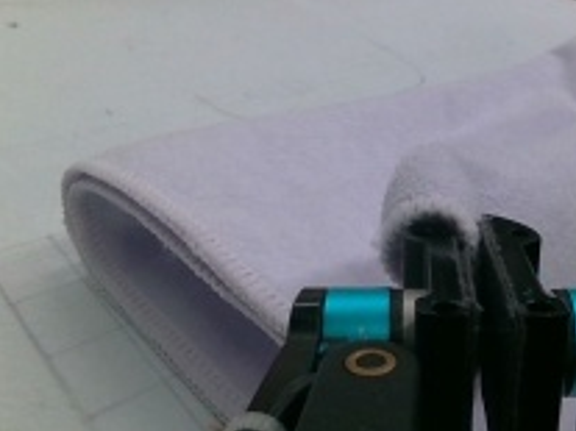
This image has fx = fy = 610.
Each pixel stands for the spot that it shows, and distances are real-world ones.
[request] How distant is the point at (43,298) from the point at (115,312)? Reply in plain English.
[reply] Roughly 2.1 cm in a straight line.
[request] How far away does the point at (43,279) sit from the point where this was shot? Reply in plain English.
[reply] Around 19.5 cm.
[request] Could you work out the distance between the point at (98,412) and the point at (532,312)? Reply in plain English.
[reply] approx 12.2 cm
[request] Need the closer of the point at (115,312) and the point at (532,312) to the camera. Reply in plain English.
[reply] Closer: the point at (532,312)
